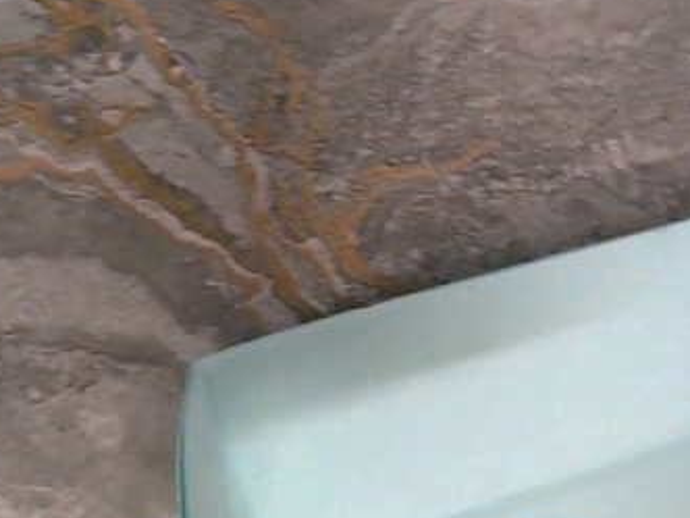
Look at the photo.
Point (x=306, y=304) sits 12.2 cm from the camera.
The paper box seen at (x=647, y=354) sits 13.3 cm from the camera.
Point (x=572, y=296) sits 12.9 cm from the camera.
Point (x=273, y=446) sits 12.2 cm from the camera.
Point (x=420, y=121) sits 12.2 cm from the camera.
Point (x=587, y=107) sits 12.7 cm from the camera.
